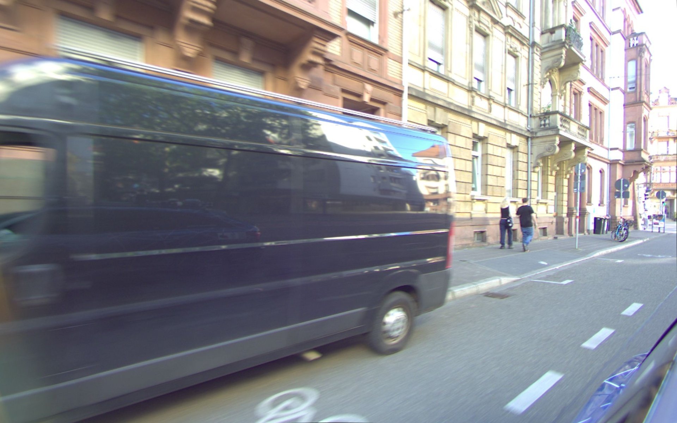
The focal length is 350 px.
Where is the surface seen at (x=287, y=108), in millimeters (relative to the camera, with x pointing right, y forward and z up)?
(-373, 2834, 775)

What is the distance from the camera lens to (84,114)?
199 centimetres

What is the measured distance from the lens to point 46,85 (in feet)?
6.07

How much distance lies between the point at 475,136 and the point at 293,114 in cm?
1166

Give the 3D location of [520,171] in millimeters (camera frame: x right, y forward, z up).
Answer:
(7868, 14777, 1474)

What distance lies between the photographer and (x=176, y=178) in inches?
90.4

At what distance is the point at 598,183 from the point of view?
22474 millimetres

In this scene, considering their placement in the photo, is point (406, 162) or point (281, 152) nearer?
point (281, 152)

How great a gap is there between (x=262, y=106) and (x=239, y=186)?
0.62 metres

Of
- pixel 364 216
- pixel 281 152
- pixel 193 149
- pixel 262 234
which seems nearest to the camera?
pixel 193 149

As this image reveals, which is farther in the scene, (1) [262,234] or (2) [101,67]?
(1) [262,234]

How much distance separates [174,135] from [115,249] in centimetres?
77

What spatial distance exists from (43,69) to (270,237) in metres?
1.65

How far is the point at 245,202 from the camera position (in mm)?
2582

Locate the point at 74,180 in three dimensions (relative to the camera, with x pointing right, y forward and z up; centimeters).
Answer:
(-144, 195, 14)

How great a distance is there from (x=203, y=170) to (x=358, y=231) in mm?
1499

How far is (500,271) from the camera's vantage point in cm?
834

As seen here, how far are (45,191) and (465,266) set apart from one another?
821 cm

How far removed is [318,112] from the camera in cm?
299

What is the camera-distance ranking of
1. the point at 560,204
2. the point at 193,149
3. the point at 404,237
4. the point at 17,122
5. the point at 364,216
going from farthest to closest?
the point at 560,204 → the point at 404,237 → the point at 364,216 → the point at 193,149 → the point at 17,122

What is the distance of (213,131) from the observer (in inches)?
96.7

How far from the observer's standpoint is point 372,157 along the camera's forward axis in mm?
3385

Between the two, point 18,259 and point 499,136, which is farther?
point 499,136
